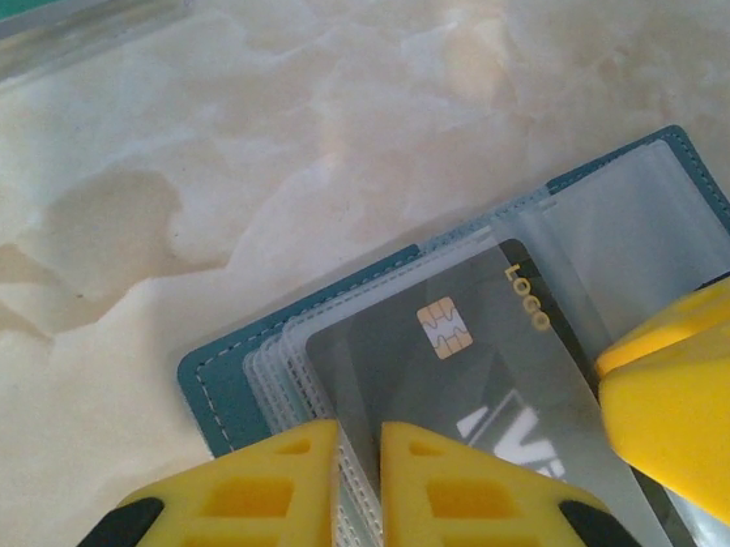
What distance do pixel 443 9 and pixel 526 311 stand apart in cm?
8.9

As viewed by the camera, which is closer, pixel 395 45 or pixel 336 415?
pixel 336 415

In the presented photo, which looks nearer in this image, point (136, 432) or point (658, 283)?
point (136, 432)

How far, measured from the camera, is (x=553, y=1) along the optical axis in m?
0.16

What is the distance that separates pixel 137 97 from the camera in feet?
0.35

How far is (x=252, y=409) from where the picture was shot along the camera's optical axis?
0.10 m

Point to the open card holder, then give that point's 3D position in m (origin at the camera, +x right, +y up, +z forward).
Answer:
(229, 381), at (-0.026, -0.021, 0.098)

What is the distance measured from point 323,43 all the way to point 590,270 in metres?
0.09

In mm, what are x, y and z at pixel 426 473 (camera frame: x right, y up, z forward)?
(9, -28, 72)

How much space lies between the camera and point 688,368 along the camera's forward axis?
79 millimetres

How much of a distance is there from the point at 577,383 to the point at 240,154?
8.9 centimetres

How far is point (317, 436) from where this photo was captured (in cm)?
8.4

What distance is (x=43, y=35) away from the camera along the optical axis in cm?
10.1

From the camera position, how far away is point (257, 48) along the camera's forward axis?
12.1 cm

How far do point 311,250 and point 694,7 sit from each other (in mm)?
173

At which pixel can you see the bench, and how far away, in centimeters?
(404, 101), 13.1 centimeters

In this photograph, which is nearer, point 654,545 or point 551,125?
point 654,545

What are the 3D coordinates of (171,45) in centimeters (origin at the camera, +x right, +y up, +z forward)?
(-4.4, 5.2, 11.4)

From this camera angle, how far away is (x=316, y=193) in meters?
0.12
